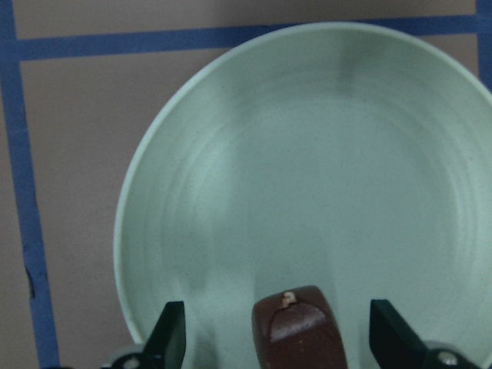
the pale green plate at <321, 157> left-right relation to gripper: Right
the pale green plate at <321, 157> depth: 181 millimetres
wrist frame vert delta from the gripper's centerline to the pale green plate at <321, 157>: Up 69 millimetres
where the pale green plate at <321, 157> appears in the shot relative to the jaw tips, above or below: Above
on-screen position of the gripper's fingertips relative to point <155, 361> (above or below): Above
